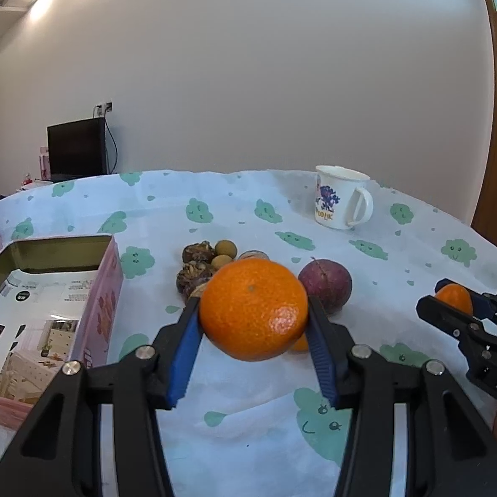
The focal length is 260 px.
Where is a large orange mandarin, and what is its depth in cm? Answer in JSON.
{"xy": [255, 308], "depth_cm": 9.5}
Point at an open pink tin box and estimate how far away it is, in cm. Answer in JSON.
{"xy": [101, 299], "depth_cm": 17.2}
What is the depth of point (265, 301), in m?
0.10
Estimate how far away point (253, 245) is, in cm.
34.5
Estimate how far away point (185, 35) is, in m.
1.16
